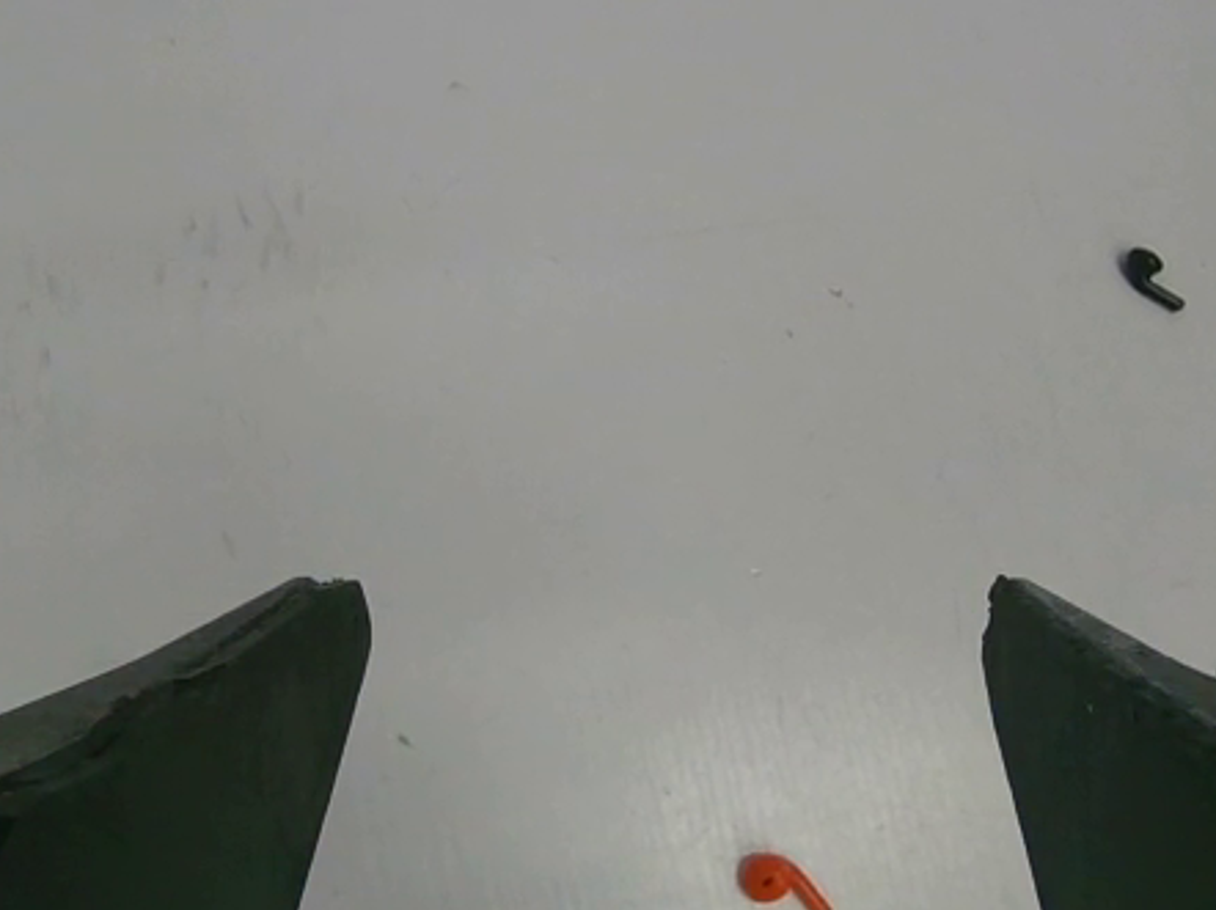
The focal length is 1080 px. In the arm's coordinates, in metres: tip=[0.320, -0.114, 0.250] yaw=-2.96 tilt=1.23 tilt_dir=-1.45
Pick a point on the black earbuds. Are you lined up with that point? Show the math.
Black earbuds: at (1148, 281)
Where the gripper would land if it went straight down: (549, 754)
Offset right in the image: about 0.243 m
Offset up in the image: about 0.200 m
Image right, in the arm's axes = (cos(yaw), sin(yaw)) = (cos(-2.96), sin(-2.96)) = (-0.984, -0.181)
Image up, in the arm's axes = (-sin(yaw), cos(yaw)) = (0.181, -0.984)
Move = offset right * image right + offset up * image up = 0.243 * (-0.984, -0.181) + 0.200 * (0.181, -0.984) = (-0.203, -0.241) m
New position = tip + move = (0.320, -0.114) + (-0.203, -0.241) = (0.117, -0.355) m
Length of the move = sqrt((-0.203)^2 + (-0.241)^2) = 0.315 m
Lined up (within 0.02 m)? 0.315 >= 0.02, so no
